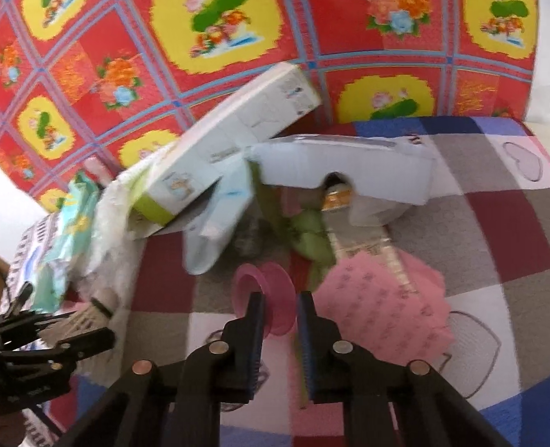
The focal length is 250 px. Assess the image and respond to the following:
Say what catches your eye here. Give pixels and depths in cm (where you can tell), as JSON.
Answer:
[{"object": "clear bottle", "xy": [364, 242]}, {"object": "pink scalloped paper", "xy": [384, 308], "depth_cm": 10.9}, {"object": "pink plastic spool", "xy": [270, 298], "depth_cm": 10.4}, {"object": "torn white box", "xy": [343, 169], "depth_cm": 14.3}]

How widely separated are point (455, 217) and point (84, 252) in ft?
1.207

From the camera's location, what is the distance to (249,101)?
0.178 meters

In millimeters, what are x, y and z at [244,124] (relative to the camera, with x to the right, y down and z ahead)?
(-24, -79, 189)

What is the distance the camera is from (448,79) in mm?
187

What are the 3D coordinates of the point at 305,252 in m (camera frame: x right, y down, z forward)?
(0.020, 0.019, 0.166)

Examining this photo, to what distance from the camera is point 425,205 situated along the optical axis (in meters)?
0.165

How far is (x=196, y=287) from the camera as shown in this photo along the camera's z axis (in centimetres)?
18.3

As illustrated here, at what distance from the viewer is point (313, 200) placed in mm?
181

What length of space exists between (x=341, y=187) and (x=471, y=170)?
127 mm

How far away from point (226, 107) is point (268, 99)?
0.039 metres

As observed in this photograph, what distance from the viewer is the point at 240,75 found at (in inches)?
8.48

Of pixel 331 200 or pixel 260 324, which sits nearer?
pixel 260 324

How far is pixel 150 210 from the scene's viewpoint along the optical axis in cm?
21.7

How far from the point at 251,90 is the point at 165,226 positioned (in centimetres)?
15.2

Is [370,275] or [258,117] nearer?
[370,275]

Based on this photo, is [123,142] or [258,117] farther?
[123,142]

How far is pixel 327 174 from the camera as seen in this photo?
0.492ft
